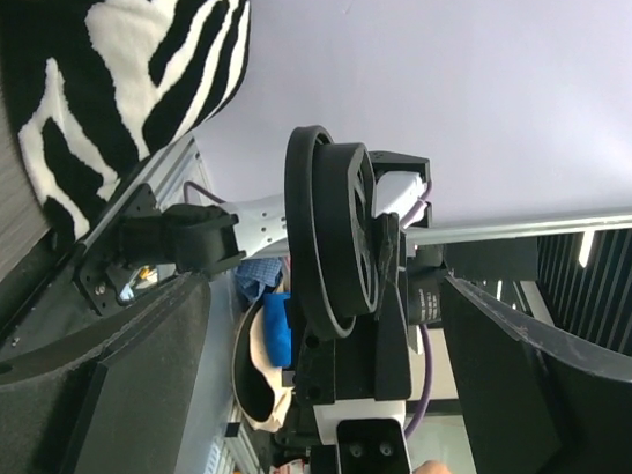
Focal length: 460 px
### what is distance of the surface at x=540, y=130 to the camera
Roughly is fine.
The depth is 30 inches.

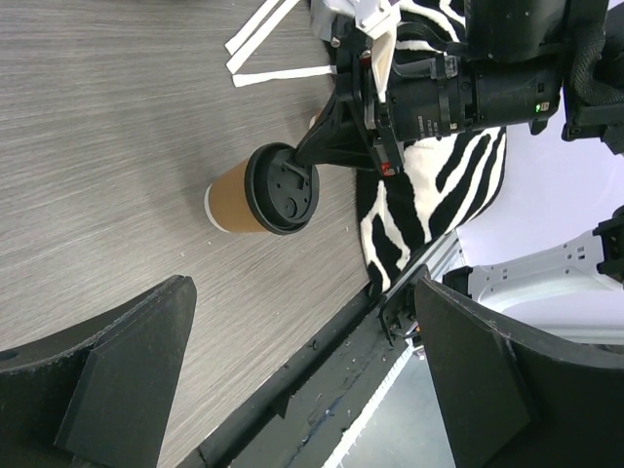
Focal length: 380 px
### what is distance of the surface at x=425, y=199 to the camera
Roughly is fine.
The depth is 24 inches.

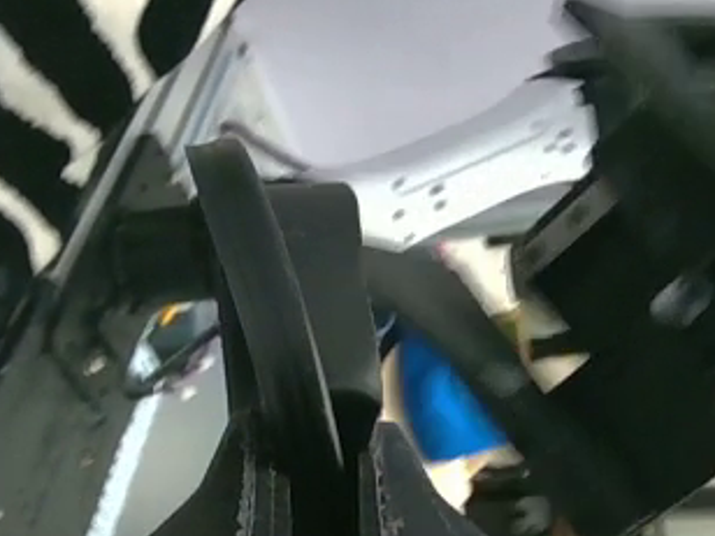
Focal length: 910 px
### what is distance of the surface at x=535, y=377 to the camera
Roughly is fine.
The depth is 11 inches.

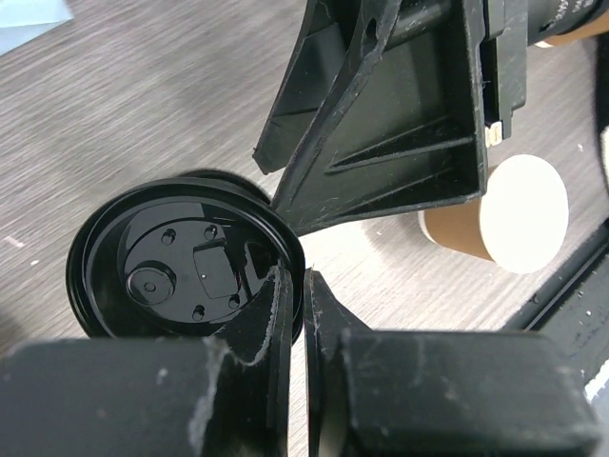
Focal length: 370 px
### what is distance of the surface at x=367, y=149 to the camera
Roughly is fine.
The depth is 5 inches.

